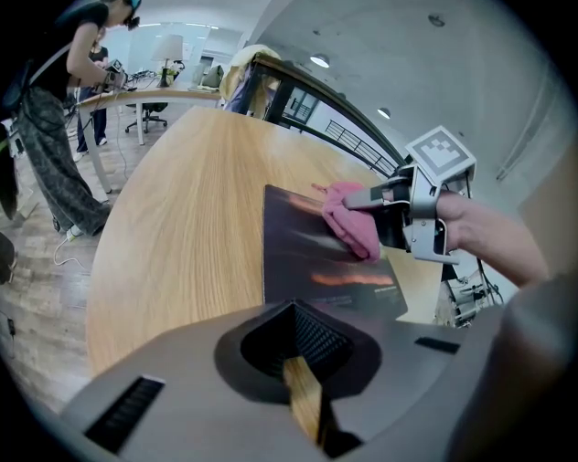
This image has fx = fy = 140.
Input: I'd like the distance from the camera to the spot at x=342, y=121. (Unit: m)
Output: 4.802
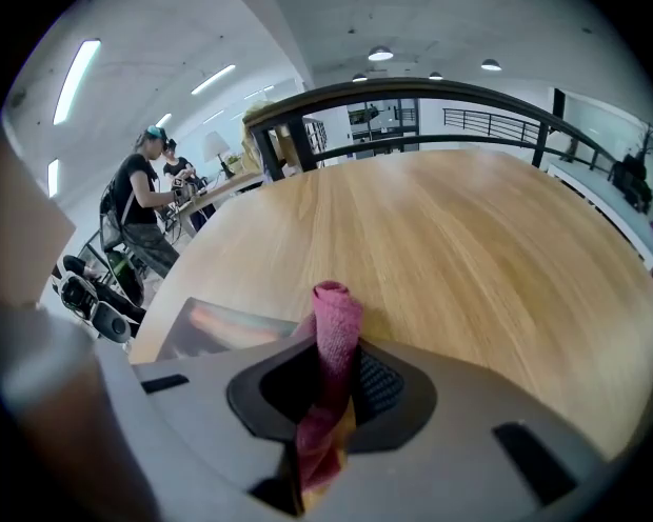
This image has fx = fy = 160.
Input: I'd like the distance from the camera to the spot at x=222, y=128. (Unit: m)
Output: 2.893
